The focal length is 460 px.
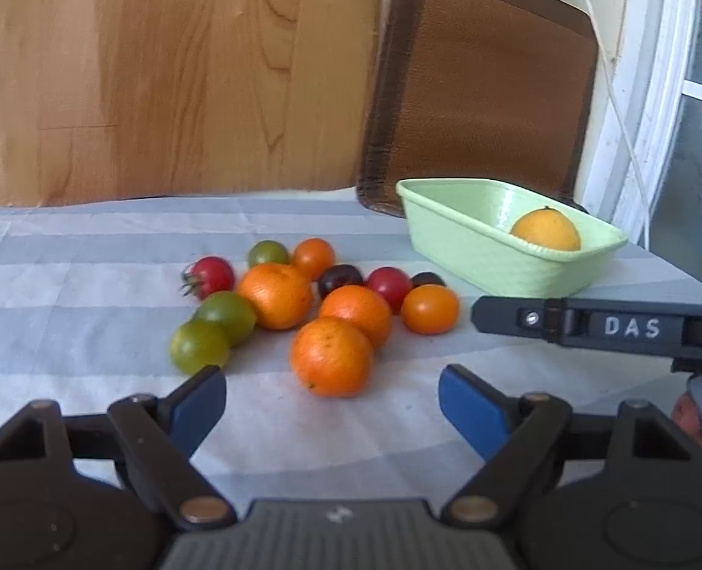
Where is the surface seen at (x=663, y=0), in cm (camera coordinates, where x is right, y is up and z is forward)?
(52.7, 46.4, 51.1)

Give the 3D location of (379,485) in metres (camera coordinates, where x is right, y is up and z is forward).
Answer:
(0.012, -0.080, 0.170)

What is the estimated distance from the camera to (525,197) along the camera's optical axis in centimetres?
45.5

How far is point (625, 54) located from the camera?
58.1cm

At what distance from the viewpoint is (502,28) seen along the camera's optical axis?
1.567 feet

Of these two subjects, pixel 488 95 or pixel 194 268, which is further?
pixel 488 95

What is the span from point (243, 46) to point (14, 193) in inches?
11.33

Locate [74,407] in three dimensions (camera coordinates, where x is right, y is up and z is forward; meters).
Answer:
(-0.122, -0.056, 0.171)

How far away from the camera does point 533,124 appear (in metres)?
0.578

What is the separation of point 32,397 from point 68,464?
0.471ft

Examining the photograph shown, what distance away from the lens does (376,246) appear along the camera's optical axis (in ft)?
1.281

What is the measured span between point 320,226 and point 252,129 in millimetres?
144

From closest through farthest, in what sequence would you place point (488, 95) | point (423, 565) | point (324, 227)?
1. point (423, 565)
2. point (324, 227)
3. point (488, 95)

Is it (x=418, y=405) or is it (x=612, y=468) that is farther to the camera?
(x=418, y=405)

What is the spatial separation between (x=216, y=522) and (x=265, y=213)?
1.331 ft

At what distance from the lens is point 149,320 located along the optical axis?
9.42 inches

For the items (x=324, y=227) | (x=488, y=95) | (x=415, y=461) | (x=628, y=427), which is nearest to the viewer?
(x=628, y=427)

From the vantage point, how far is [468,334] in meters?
0.280

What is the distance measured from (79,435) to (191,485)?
0.124ft

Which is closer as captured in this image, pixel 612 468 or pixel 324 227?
pixel 612 468

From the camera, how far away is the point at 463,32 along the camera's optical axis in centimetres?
46.4

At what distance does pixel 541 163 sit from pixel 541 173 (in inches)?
0.66

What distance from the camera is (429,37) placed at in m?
0.455
